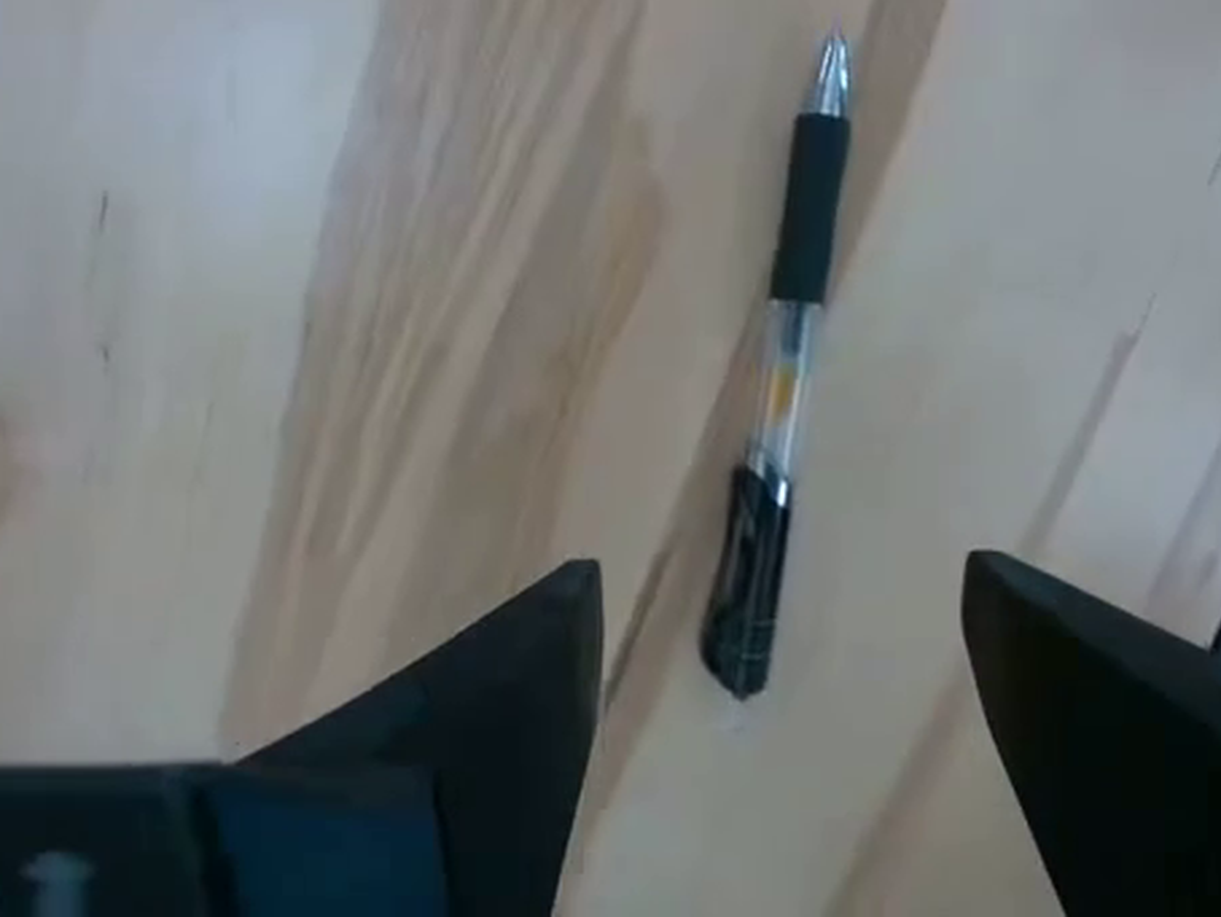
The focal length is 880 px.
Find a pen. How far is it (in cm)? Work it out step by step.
Position in the image: (735, 638)
Edge pixels: (729, 690), (828, 37)
Size in pixels = sqrt((828 - 729)^2 + (690 - 37)^2) = 660 px
Actual size ≈ 14.2 cm
Distance from the camera = focal length * actual size / size in pixels = 880 * 14.2 / 660 = 18.9 cm
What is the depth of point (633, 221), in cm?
18.0
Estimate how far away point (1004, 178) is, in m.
0.190
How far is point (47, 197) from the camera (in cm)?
16.3
